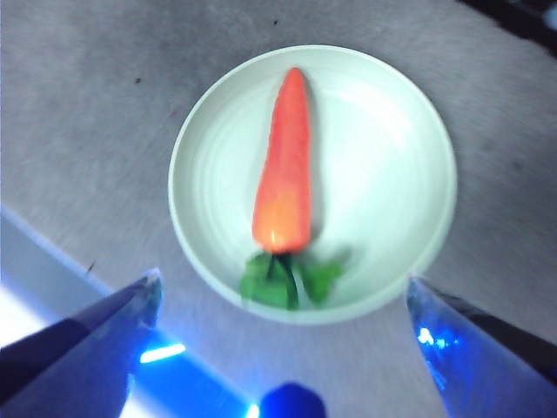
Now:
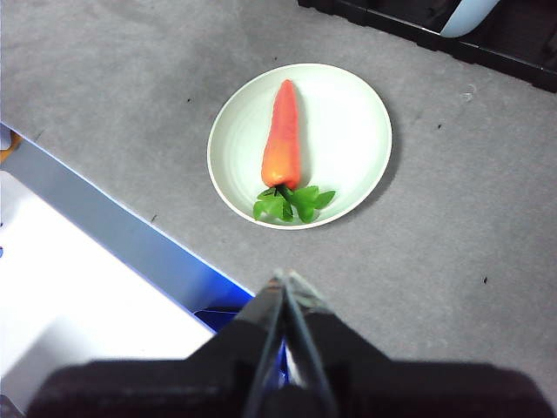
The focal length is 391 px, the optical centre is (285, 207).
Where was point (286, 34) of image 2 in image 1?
out of view
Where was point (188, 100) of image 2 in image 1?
[137, 81]
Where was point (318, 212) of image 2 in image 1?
[335, 286]
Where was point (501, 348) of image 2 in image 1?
out of view
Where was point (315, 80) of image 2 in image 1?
[337, 72]
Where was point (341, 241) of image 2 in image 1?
[363, 330]
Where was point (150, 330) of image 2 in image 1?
out of view
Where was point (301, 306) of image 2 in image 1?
on the gripper
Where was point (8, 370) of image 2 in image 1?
out of view
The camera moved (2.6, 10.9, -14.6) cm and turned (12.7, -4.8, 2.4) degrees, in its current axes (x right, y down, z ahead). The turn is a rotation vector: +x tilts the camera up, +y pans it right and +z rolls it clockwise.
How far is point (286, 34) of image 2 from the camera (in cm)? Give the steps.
Same point in image 1: out of view, so can't triangulate
Estimated depth: about 50.0 cm
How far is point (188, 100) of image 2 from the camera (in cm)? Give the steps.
Same point in image 1: (137, 81)
Lens distortion: small
With the camera's turn undone = (137, 81) rotated by (-12.7, 4.8, -2.4) degrees = (176, 179)
Shift in y = 179 - 100 = 79 px
Pixels from centre = 179 - 207 = -28 px
Depth = (focal length * move down - pixels from centre * move ahead) / shift = (391 * 10.9 - (-28) * (-14.6)) / 79 = (4261.9 - 408.8) / 79 = 3853.1 / 79 = 48.8 cm
